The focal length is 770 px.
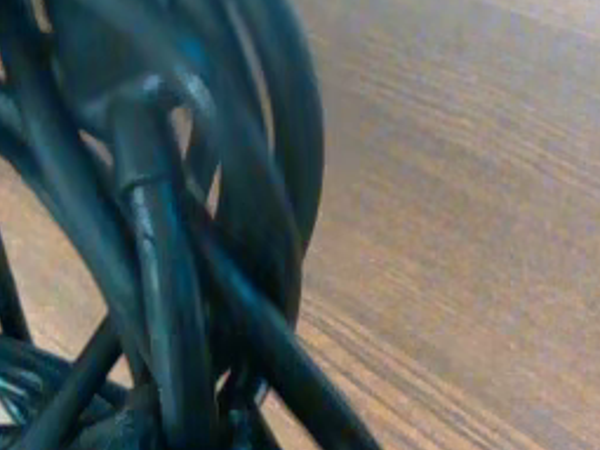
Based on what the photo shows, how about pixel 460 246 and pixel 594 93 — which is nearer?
pixel 460 246

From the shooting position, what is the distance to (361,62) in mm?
507

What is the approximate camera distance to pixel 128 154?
8.7 cm

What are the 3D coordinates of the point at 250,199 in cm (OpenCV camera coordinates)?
(-0.6, -0.3, 9.5)

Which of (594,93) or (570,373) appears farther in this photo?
(594,93)

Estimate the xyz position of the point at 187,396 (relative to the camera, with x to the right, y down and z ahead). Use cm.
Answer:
(-1.3, 1.9, 8.4)

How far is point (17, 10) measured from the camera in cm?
9.2

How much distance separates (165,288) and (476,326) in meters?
0.351

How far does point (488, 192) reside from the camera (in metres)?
0.452

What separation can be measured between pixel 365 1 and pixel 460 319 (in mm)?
235

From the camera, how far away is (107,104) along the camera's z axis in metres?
0.092

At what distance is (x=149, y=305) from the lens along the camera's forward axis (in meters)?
0.086

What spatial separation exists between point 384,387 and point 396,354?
0.018m

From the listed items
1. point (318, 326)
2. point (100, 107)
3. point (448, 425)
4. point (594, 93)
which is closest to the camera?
point (100, 107)

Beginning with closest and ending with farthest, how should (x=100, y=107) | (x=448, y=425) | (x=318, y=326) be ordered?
(x=100, y=107), (x=448, y=425), (x=318, y=326)

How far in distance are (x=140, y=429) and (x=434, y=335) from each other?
350mm

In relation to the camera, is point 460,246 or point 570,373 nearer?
point 570,373

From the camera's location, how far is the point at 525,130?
46.7 cm

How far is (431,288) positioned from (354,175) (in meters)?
0.083

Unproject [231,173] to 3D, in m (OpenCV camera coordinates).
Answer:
(-0.009, -0.006, 0.093)

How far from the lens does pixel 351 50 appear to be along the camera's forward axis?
51.2 centimetres

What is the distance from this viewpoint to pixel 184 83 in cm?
8.9

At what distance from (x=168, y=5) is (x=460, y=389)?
34.4 centimetres
